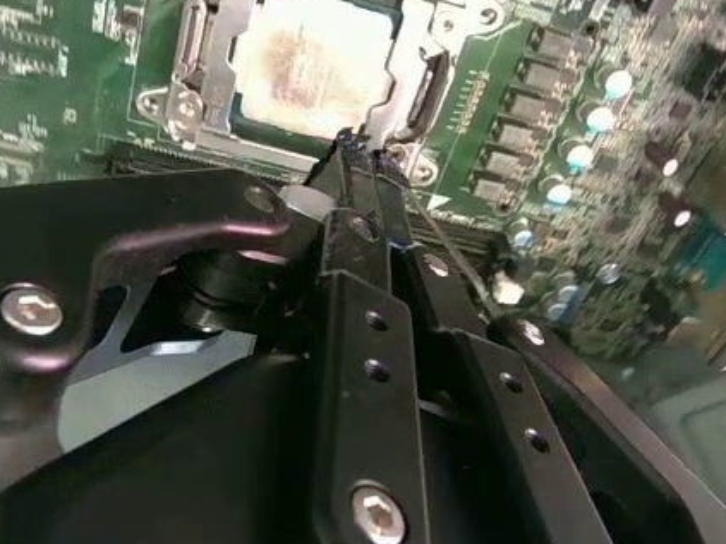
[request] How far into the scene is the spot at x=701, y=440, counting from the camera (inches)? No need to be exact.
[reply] 9 in
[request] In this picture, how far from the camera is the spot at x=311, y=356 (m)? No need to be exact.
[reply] 0.09 m
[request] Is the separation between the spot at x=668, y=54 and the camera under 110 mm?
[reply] no
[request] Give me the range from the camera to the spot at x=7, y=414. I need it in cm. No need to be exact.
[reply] 7 cm
